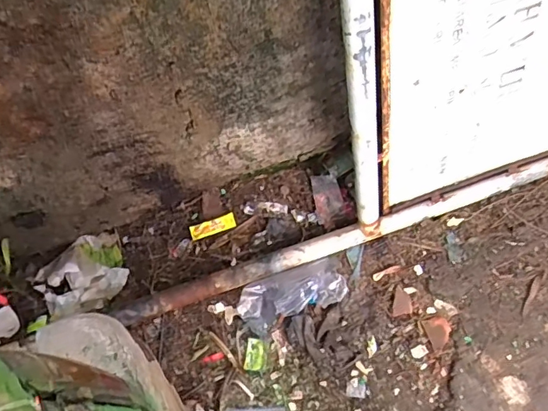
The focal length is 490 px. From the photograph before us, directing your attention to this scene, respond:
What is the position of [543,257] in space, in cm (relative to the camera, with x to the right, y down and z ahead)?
(71.0, 13.7, 125.6)

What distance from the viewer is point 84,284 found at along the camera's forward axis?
1.330m

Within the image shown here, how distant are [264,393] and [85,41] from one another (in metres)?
0.897

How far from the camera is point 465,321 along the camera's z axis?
4.010ft

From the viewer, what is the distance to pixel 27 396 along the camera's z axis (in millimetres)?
403

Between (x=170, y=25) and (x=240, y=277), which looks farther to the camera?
(x=240, y=277)

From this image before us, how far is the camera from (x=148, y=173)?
124.1cm

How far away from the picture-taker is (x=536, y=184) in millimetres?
1303

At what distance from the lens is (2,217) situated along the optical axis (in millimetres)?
1208

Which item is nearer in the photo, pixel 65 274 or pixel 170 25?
pixel 170 25

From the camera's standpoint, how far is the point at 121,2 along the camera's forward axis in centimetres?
82.0

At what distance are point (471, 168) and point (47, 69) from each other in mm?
975

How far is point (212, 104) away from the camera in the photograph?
110.0cm

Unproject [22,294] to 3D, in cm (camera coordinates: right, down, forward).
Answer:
(-64.6, 23.0, 132.4)

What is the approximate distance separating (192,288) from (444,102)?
0.754 metres

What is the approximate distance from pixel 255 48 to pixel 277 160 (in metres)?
0.426

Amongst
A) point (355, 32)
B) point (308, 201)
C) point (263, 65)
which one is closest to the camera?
point (355, 32)

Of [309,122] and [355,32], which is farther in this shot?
[309,122]

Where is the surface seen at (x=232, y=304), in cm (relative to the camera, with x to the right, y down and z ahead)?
(-10.8, 25.9, 130.2)

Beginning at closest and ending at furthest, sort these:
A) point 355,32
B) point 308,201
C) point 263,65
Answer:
point 355,32, point 263,65, point 308,201

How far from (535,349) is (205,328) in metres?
0.828

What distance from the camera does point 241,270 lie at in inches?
50.03

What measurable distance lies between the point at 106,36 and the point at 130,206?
55.4 cm
